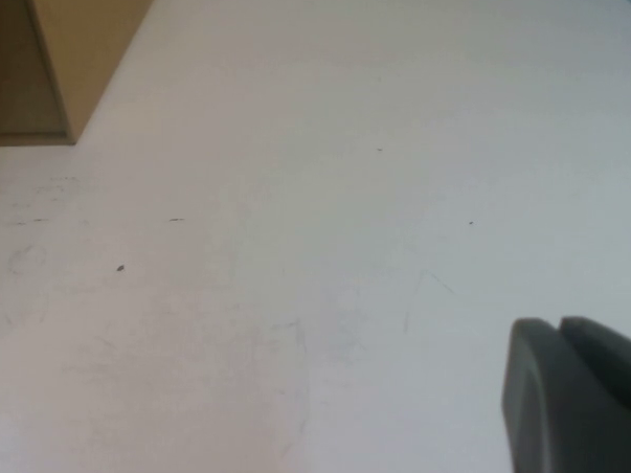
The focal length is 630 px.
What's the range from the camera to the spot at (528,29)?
57.7 centimeters
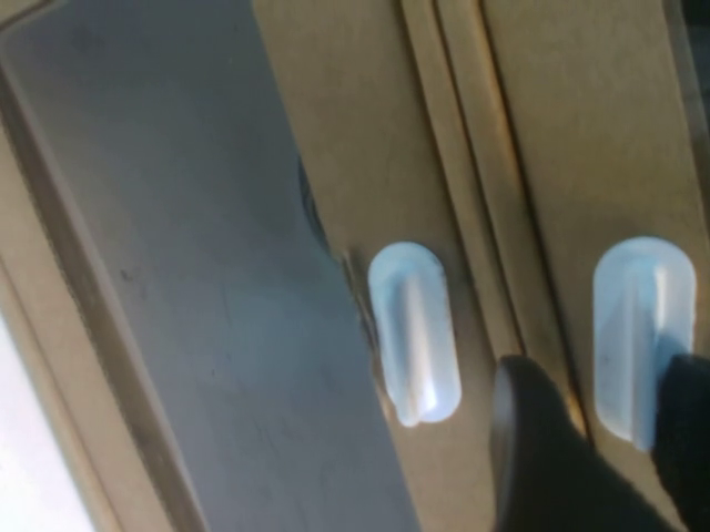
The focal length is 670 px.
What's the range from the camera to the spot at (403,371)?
13.0 centimeters
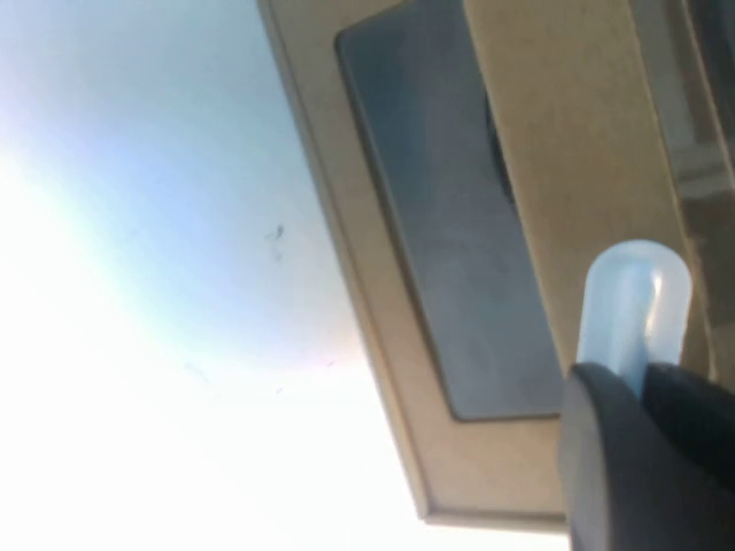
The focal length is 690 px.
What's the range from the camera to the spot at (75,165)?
23.4 centimeters
